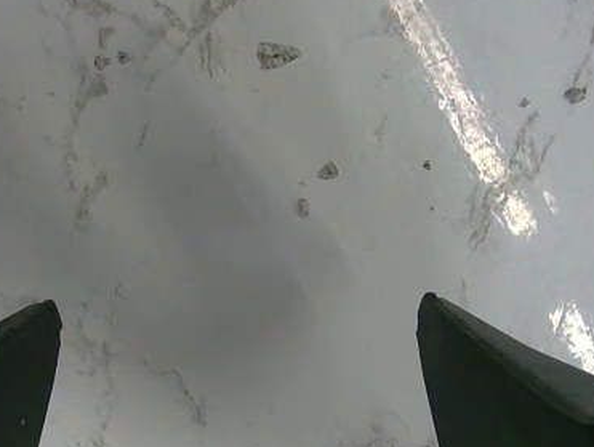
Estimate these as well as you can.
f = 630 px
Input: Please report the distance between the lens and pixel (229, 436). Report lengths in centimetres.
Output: 19.0 centimetres
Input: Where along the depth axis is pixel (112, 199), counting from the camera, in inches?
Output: 6.4 inches
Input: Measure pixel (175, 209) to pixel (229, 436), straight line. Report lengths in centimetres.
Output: 7.4 centimetres
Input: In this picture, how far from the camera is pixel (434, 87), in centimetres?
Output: 16.9 centimetres
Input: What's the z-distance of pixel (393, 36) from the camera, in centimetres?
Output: 16.4 centimetres
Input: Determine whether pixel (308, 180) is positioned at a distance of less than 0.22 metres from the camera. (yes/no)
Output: Yes
